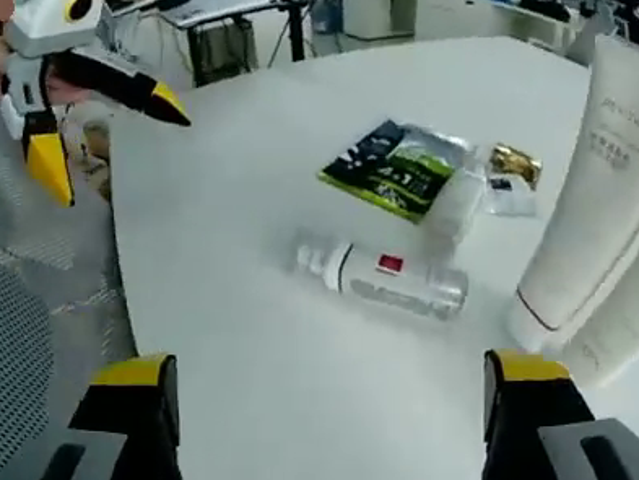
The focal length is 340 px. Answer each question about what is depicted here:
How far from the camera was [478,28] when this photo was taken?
202.6cm

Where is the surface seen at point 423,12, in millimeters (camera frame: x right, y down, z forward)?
(892, -1939, 2384)

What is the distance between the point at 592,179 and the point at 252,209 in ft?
0.881

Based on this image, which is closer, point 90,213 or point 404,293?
point 404,293

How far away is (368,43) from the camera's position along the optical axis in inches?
125.25

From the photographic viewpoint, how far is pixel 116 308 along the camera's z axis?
0.242m

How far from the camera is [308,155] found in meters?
0.372

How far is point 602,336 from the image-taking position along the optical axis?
0.127 m

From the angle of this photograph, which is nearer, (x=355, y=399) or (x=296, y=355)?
(x=355, y=399)

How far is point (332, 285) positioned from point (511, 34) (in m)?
2.779

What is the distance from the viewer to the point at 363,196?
12.40 inches

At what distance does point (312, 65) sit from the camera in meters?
0.600

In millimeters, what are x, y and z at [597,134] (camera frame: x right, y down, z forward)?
(125, -44, 111)

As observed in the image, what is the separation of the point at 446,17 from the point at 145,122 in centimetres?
270.1

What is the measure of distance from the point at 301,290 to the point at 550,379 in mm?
188

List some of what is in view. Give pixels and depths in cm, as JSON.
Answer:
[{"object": "white tube", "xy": [600, 199], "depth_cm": 11.9}, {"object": "table", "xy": [304, 366], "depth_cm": 20.5}]

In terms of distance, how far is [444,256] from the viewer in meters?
0.261

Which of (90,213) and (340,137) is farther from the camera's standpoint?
(340,137)
